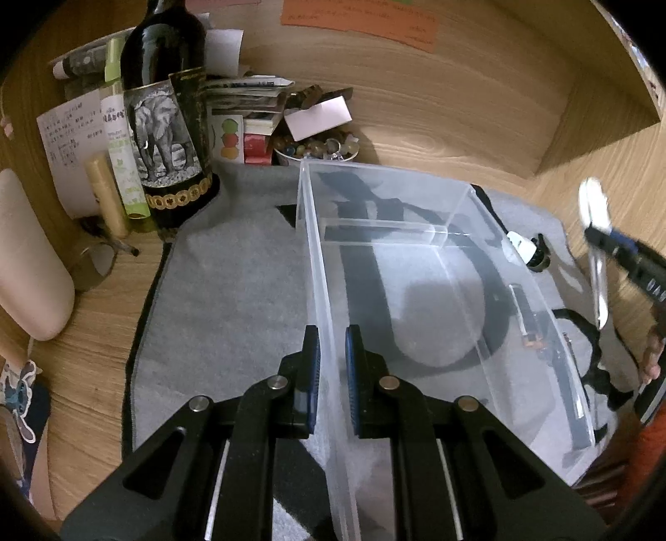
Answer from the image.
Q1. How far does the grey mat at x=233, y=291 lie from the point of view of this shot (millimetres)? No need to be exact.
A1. Roughly 189mm

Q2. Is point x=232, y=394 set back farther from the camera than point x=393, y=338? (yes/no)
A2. No

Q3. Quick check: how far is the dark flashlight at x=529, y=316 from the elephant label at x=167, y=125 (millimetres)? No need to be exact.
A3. Roughly 297mm

